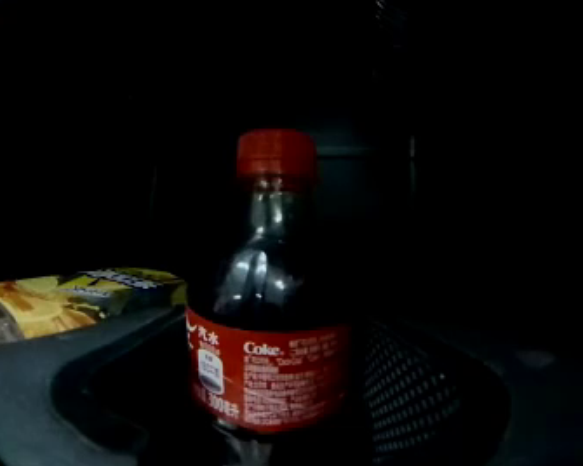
**how far is the point at (268, 352) from the soda bottle near (270, 338) in real life
Tell me briefly.**
5 millimeters or so.

**The point at (249, 400) — depth? Tell me briefly.**
Maybe 80 millimeters.

**Need depth of the soda bottle near (270, 338) from the camera. Tell me briefly.**
76 millimeters, roughly.

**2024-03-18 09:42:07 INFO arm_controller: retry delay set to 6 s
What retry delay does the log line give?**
6 s

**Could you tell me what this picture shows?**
A red-capped bottle of dark cola with a red label stands in a very dark space, with a colorful package off to the left.

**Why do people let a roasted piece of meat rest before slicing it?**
Resting helps the meat keep more of its juices when it is cut.

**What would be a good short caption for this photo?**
Cola bottle in the dark

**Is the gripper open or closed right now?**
Can't tell from this view

